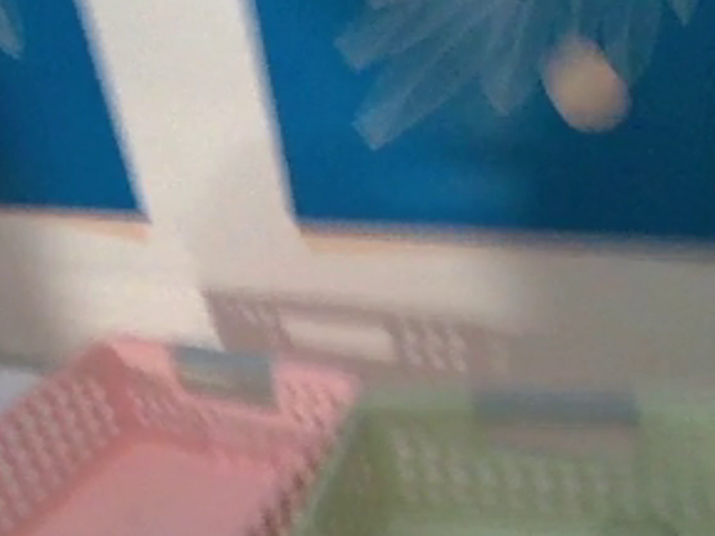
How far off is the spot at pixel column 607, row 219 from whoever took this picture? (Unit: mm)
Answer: 532 millimeters
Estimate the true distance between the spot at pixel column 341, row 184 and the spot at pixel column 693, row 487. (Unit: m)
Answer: 0.261 meters
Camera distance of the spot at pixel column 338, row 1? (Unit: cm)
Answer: 54.4 centimeters
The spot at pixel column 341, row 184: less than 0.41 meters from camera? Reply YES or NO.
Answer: NO
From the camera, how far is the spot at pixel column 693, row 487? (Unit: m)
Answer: 0.491 meters
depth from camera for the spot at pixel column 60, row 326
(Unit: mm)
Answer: 798 millimeters
